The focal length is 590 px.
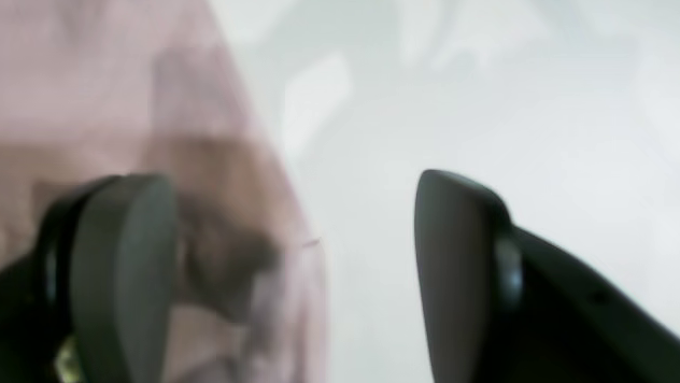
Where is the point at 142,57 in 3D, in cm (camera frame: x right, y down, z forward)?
(-5.5, -3.7, 16.1)

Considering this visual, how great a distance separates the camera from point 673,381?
2.44 inches

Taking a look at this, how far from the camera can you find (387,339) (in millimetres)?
171

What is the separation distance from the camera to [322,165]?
0.166 metres

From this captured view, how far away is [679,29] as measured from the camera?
0.173 meters

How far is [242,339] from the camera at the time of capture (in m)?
0.161

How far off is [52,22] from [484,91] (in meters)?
0.120

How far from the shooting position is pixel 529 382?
0.084 metres

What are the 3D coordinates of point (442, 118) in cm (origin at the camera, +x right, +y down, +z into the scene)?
(2.8, -2.0, 17.0)

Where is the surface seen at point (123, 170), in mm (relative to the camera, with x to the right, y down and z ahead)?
(-61, -6, 160)

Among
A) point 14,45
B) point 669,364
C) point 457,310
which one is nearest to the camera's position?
point 669,364

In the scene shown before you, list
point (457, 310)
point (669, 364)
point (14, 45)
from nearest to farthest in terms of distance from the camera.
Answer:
point (669, 364) → point (457, 310) → point (14, 45)

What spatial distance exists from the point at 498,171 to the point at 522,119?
1.6 cm

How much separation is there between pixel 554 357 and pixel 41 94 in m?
0.145

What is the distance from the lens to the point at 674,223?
0.580 ft

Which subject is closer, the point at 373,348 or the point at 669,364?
the point at 669,364

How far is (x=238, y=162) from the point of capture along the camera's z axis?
0.163 m

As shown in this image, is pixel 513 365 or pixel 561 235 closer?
pixel 513 365

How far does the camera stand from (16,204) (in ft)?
0.522

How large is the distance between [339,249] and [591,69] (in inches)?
3.36

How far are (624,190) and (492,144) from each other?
0.132 feet

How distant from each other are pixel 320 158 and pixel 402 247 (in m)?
0.035

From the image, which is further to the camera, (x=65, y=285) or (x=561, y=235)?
(x=561, y=235)
